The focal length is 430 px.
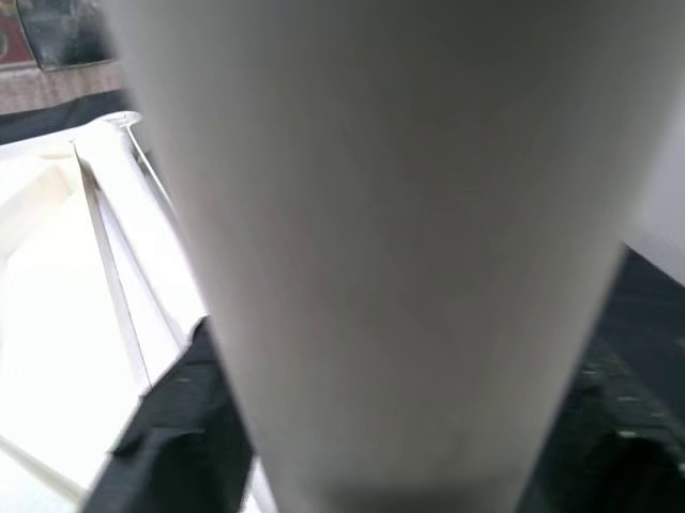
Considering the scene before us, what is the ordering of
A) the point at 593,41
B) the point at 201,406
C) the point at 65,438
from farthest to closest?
the point at 65,438
the point at 201,406
the point at 593,41

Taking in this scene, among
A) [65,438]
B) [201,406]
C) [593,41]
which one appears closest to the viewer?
[593,41]

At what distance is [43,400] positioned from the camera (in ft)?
0.710

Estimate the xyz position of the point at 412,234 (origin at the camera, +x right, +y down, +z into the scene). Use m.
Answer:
(0.007, -0.002, 0.045)

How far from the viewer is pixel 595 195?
0.046 metres

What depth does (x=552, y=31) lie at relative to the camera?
36 mm

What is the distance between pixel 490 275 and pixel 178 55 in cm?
3.9

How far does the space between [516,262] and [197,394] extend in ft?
0.153

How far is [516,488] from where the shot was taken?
0.222 ft

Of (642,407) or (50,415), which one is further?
(50,415)

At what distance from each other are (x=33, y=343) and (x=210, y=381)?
24.7 centimetres

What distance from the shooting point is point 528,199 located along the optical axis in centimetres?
4.3

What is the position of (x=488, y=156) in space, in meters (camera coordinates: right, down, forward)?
(0.014, -0.009, 0.041)

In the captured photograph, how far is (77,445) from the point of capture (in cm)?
19.5

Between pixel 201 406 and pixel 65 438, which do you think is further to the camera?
pixel 65 438

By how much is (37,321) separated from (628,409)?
306 millimetres

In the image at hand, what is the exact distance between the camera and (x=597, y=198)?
1.82 inches

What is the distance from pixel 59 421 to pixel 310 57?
0.774ft

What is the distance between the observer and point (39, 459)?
18.9 cm

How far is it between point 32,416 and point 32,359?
1.64 inches

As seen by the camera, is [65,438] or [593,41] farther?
[65,438]

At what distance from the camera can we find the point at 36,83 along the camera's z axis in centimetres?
86.2

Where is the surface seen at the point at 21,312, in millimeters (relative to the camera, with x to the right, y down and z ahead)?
(-203, 38, 270)
